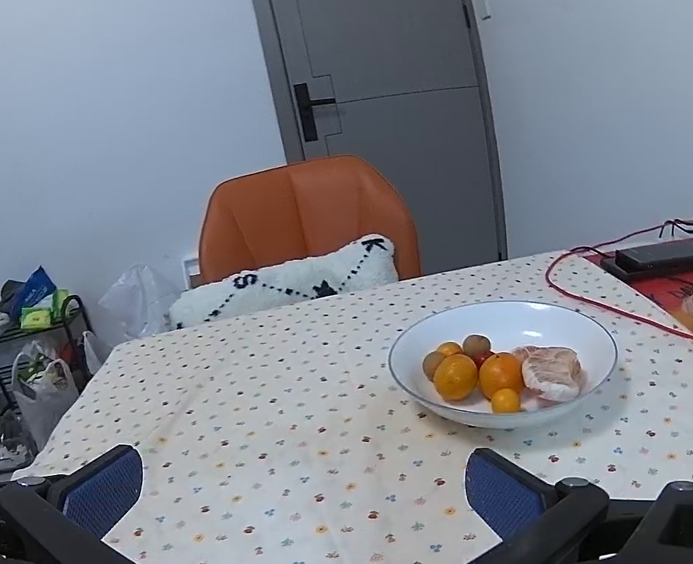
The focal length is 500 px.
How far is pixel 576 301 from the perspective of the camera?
591 millimetres

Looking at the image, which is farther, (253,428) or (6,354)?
(6,354)

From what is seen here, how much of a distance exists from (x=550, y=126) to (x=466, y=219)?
2.183ft

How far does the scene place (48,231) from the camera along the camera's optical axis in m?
1.931

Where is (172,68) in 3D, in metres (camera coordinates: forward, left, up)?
(1.834, 0.679, 0.875)

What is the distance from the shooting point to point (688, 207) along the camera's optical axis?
3.338 ft

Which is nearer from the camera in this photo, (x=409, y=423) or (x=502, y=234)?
(x=409, y=423)

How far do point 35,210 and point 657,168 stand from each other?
2.288m

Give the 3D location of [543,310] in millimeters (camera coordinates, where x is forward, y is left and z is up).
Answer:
(503, -207, -26)

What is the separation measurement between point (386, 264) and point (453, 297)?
1.403 ft

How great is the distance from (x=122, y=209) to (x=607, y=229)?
183.0cm

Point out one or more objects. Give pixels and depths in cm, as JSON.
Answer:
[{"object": "cream tablecloth", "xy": [274, 425], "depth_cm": 45.0}, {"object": "orange chair", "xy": [308, 214], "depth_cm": 116.5}, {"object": "white bowl", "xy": [586, 326], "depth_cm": 45.4}]

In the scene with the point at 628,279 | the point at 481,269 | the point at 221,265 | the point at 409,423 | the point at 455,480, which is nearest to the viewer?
the point at 455,480

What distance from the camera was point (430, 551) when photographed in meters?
0.284

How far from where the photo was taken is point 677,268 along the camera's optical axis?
0.612 m

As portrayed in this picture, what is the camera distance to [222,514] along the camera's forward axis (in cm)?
34.4

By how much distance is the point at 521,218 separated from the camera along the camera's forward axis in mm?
2019

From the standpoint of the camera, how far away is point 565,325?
0.479m
